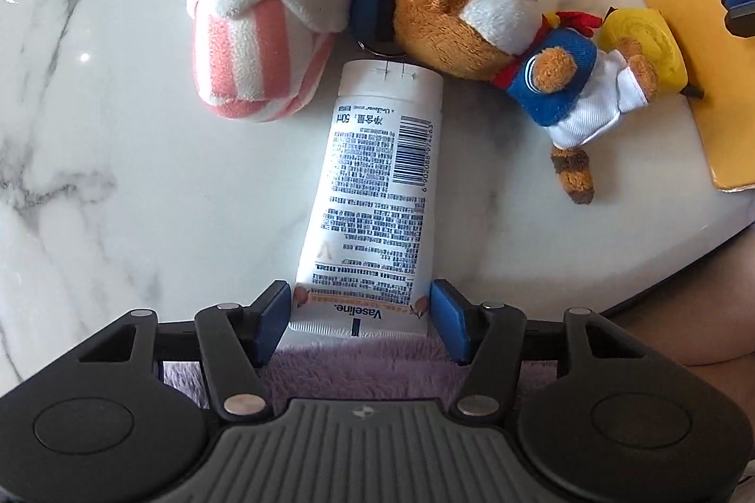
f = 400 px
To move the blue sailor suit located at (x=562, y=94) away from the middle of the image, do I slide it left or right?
Right.
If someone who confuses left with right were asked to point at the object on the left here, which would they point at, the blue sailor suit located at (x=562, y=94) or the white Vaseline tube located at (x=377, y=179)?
The blue sailor suit.
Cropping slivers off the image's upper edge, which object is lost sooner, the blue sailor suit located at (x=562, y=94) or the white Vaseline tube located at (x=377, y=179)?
The blue sailor suit.
